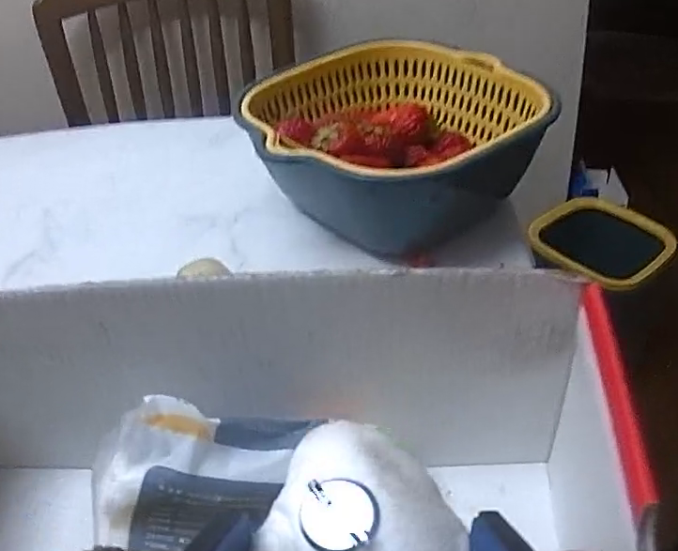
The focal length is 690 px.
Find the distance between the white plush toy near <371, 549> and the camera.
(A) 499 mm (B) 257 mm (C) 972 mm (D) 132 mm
(D) 132 mm
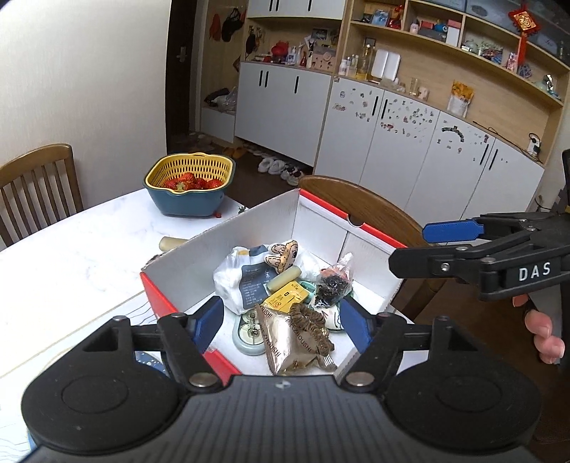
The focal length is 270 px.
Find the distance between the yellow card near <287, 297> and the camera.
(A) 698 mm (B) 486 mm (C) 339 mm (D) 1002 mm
(C) 339 mm
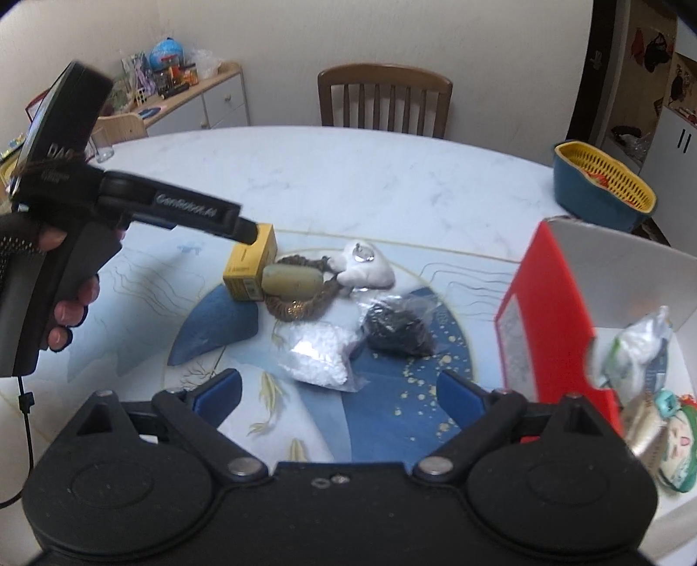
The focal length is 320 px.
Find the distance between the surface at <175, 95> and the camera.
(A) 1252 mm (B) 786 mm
(B) 786 mm
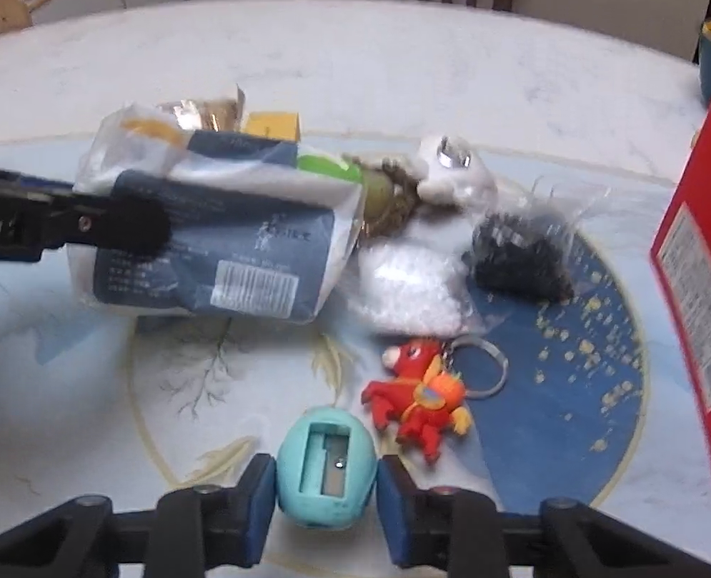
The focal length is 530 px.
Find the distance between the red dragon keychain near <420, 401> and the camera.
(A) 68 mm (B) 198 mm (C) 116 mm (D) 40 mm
(B) 198 mm
